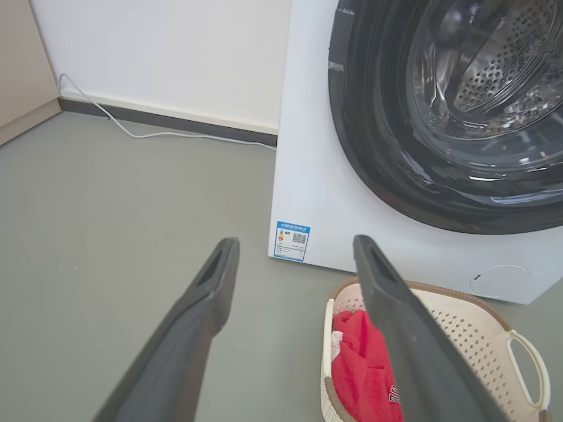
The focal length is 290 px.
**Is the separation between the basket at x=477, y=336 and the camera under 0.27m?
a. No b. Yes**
a. No

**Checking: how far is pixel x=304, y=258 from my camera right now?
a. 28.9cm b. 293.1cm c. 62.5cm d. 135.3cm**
c. 62.5cm

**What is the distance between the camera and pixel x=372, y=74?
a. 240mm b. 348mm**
b. 348mm

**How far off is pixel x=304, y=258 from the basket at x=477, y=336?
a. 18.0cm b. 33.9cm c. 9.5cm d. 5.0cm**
b. 33.9cm

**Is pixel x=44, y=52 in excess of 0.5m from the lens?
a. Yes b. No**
a. Yes

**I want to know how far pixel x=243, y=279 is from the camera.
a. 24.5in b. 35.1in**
a. 24.5in

